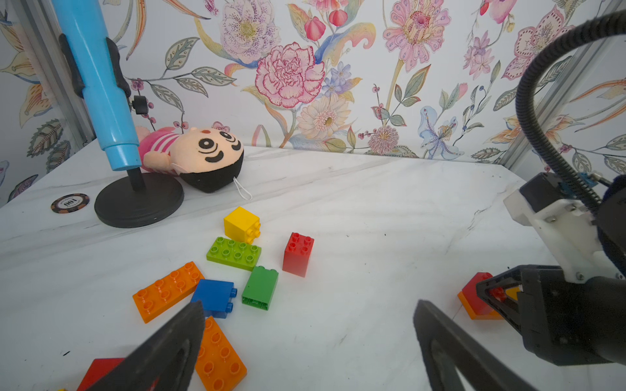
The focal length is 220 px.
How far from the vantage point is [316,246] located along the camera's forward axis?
333mm

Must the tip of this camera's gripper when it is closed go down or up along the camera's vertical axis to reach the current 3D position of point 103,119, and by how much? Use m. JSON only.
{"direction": "up", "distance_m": 0.114}

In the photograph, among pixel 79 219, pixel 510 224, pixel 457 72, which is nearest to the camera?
pixel 79 219

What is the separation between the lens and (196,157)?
0.33m

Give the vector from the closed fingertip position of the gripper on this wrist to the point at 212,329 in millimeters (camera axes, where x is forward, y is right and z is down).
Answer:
(122, -96, 79)

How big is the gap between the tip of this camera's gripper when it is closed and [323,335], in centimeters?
17.3

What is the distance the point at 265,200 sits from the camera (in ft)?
1.30

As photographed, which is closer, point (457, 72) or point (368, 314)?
point (368, 314)

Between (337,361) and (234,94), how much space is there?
0.50 meters

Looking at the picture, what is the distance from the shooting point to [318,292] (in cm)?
27.5

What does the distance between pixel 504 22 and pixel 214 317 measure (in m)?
0.80

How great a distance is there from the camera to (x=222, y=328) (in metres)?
0.23

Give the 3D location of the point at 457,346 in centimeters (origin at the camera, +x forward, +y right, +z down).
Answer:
(7.0, 4.7, 4.7)

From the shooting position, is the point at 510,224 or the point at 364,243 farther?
the point at 510,224

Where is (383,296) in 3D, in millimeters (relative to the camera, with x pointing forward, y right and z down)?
(285, 95, 130)

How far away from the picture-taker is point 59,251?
0.26 meters

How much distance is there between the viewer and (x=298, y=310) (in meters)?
0.25

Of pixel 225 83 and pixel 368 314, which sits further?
pixel 225 83

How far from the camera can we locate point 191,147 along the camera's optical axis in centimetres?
33.0

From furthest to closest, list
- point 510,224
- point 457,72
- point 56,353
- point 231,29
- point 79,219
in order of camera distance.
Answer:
point 457,72 → point 510,224 → point 231,29 → point 79,219 → point 56,353

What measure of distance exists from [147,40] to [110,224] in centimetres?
34.2

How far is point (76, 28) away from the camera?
200 millimetres

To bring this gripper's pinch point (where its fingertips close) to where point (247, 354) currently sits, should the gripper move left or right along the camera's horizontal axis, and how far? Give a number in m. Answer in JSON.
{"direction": "left", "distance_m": 0.061}

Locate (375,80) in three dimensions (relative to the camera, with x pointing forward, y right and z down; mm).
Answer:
(539, 160, -252)

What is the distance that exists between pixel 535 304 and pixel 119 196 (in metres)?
0.49

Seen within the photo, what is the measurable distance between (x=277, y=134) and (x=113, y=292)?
43.0cm

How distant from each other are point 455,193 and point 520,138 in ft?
1.34
